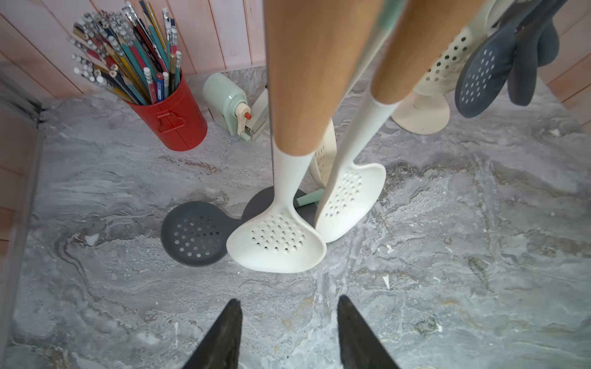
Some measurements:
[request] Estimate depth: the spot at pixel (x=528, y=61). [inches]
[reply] 10.7 in
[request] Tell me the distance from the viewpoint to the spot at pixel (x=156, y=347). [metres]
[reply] 0.288 m
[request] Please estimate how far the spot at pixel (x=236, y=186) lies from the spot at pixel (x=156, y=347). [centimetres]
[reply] 24.5 cm
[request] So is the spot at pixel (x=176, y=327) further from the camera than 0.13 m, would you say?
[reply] yep
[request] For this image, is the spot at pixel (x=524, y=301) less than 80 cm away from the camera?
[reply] yep
